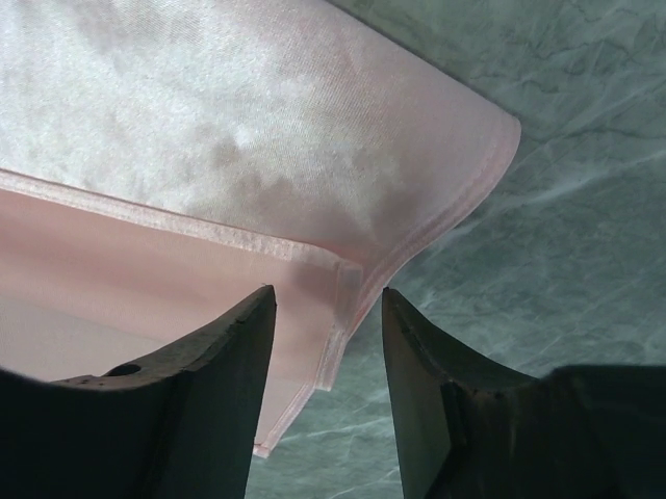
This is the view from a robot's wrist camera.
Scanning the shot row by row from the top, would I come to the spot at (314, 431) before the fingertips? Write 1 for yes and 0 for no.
0

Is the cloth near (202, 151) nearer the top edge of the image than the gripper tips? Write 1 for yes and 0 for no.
1

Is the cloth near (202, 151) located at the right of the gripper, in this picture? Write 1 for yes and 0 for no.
0

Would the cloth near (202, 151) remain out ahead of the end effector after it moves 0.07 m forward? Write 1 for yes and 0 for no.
0

